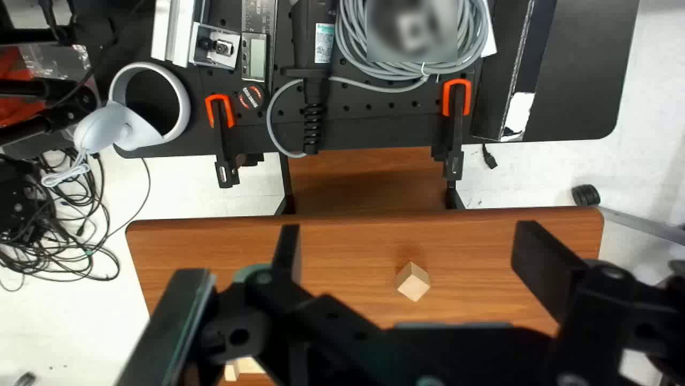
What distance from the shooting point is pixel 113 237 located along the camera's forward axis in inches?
56.51

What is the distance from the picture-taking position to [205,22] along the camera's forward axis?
44.0cm

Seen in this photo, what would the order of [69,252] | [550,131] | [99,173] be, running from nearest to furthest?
[550,131] < [99,173] < [69,252]

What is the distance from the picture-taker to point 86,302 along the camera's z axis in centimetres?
155.8

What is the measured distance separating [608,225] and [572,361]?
1331 millimetres

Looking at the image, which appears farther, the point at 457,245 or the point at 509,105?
the point at 457,245

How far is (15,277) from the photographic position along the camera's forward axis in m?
1.550

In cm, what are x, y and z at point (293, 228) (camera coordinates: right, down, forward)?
(-1.9, 1.3, 15.2)

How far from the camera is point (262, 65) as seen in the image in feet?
1.461

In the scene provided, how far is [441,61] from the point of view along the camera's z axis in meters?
0.417

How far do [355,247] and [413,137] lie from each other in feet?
0.507

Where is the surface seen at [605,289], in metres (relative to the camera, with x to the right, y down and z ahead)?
(0.074, 0.027, 0.111)

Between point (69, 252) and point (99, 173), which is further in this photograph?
point (69, 252)

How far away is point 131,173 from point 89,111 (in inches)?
37.43

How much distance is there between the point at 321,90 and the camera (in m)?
0.451

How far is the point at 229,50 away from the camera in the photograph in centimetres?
44.7

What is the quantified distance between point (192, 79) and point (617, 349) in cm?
48.8

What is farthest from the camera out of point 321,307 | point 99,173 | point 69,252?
point 69,252

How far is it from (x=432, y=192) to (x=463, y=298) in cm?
20.8

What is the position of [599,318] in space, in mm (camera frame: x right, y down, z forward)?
(61, 29, 93)

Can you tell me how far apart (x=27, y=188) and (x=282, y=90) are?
1.349 meters

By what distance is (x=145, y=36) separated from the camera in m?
0.459

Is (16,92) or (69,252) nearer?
(16,92)
